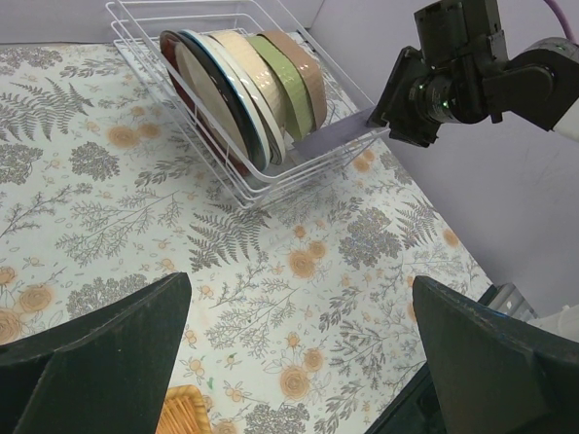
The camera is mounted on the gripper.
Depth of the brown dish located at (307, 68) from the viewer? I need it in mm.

492 mm

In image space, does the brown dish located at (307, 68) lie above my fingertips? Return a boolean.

true

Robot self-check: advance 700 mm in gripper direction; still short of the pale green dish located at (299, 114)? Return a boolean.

false

